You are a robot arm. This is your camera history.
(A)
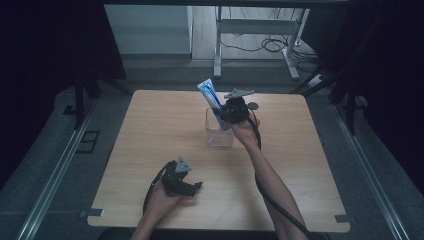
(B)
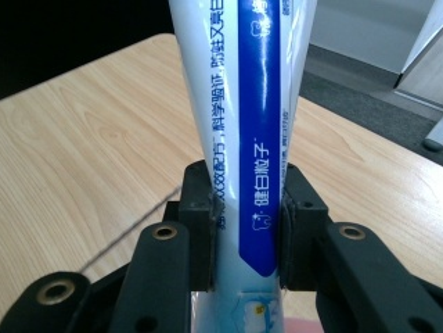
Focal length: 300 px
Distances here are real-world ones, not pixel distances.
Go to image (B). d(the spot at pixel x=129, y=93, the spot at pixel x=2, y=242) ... 0.22 m
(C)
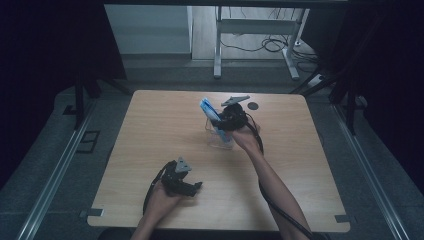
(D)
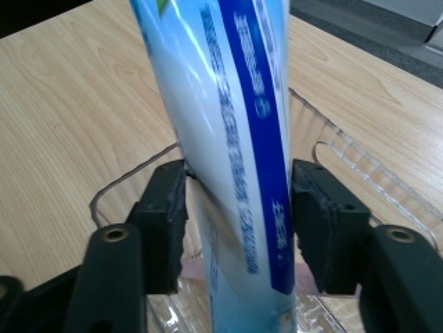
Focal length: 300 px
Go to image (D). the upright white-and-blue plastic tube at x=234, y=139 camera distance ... 0.08 m
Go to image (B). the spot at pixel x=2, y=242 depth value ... 0.25 m
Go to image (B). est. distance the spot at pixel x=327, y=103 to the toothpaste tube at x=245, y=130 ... 1.38 m
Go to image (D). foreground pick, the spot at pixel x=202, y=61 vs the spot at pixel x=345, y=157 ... the spot at pixel x=202, y=61
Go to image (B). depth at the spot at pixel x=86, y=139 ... 0.33 m
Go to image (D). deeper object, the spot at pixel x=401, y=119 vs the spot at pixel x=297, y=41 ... the spot at pixel x=297, y=41
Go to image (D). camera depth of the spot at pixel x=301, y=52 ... 0.32 m
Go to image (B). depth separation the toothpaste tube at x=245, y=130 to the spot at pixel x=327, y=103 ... 1.27 m
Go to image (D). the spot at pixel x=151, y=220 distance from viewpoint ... 0.07 m
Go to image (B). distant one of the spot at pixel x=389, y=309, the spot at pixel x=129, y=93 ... the spot at pixel x=129, y=93
